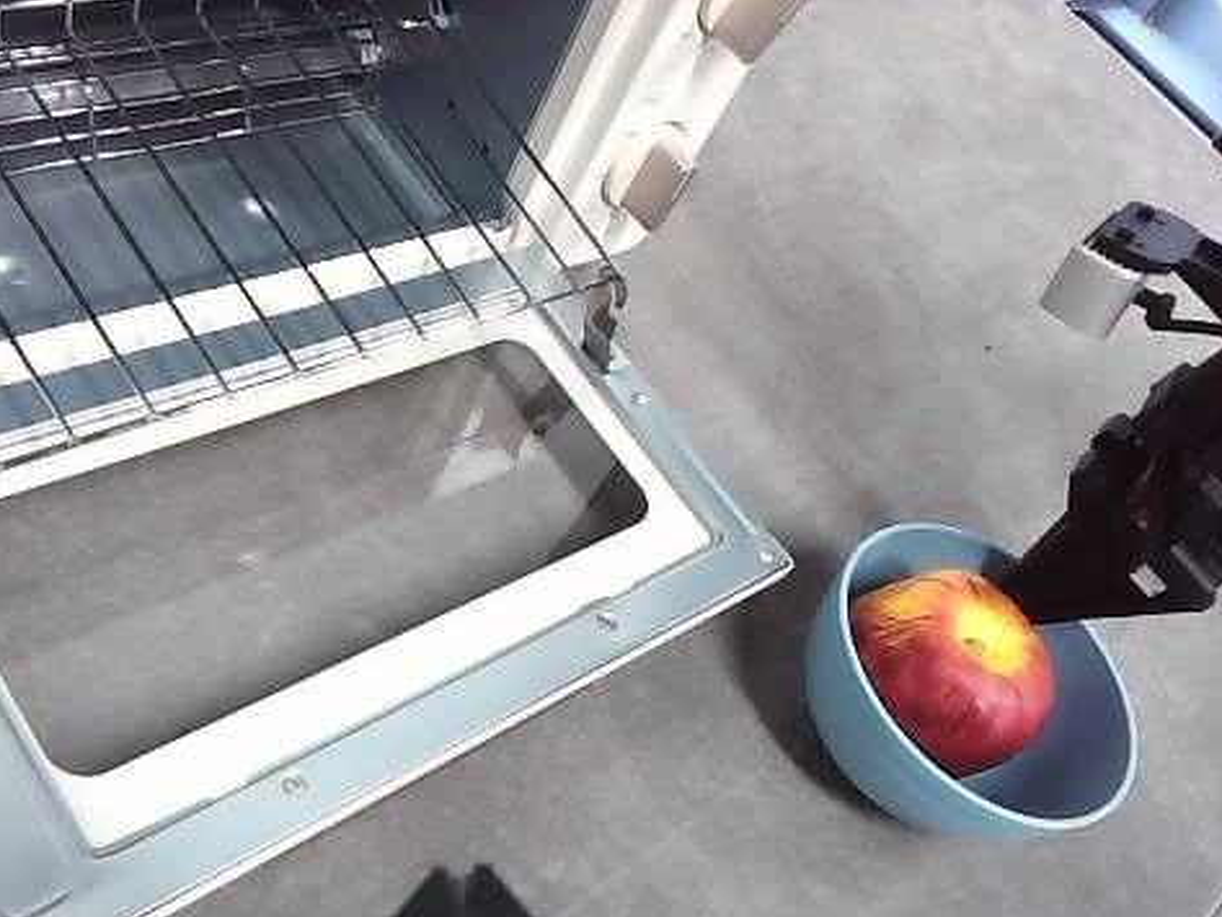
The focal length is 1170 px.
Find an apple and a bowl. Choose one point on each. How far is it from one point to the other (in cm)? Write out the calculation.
Apple: at (952, 654), depth ≈ 39.6 cm
Bowl: at (1068, 781), depth ≈ 42.1 cm
Offset in the image plane ≈ 6.9 cm
Depth offset = 42.1 − 39.6 = 2.5 cm
Distance = √(offset in the image plane² + depth offset²) = √(6.9² + 2.5²) = 7.3 cm
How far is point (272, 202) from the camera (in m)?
0.465
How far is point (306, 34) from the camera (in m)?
0.488
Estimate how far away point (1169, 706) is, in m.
0.522
